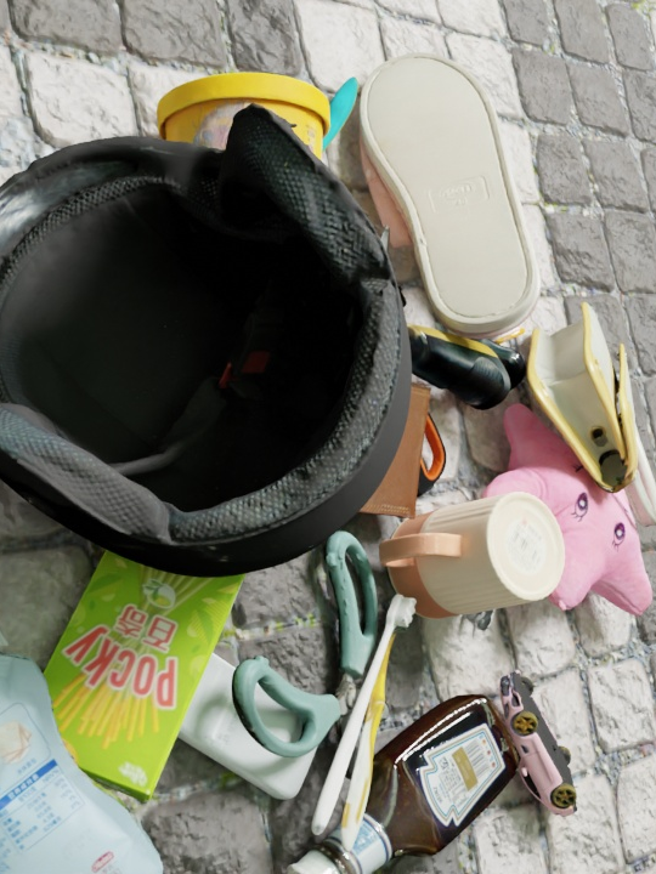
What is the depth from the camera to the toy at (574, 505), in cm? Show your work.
Edges: (506, 409), (639, 615)
Actual span parallel to the image plane: about 20.0 cm
Apparent span = sqrt((639 - 506)^2 + (615 - 409)^2) = 245 px
Focal length: about 1110 px
Distance from the camera = focal length * actual span / apparent span = 1110 * 20.0 / 245 = 90.6 cm
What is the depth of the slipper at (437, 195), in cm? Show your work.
Edges: (397, 57), (513, 329)
Actual span parallel to the image plane: about 23.1 cm
Apparent span = sqrt((513 - 397)^2 + (329 - 57)^2) = 296 px
Distance from the camera = focal length * actual span / apparent span = 1110 * 23.1 / 296 = 86.6 cm
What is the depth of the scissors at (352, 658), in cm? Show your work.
Edges: (373, 569), (252, 738)
Actual span parallel to the image plane: about 13.8 cm
Apparent span = sqrt((373 - 252)^2 + (738 - 569)^2) = 208 px
Distance from the camera = focal length * actual span / apparent span = 1110 * 13.8 / 208 = 73.6 cm
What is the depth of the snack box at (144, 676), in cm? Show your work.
Edges: (239, 575), (142, 800)
Actual span parallel to the image plane: about 14.7 cm
Apparent span = sqrt((239 - 142)^2 + (800 - 575)^2) = 245 px
Distance from the camera = focal length * actual span / apparent span = 1110 * 14.7 / 245 = 66.6 cm
